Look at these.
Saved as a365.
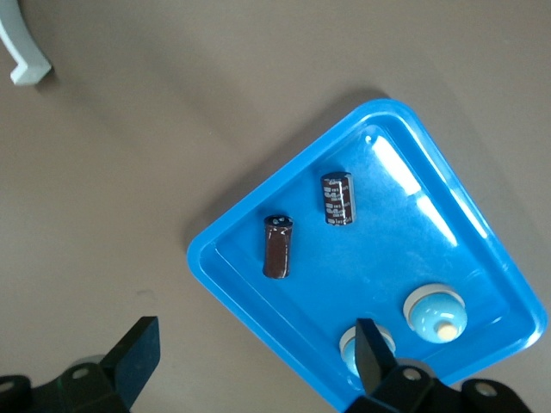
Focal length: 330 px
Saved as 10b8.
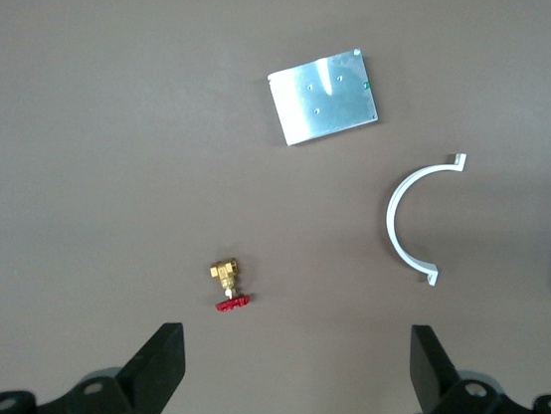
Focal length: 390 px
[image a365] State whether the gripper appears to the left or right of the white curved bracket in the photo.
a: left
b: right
b: right

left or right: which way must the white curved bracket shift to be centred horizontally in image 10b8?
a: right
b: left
b: left

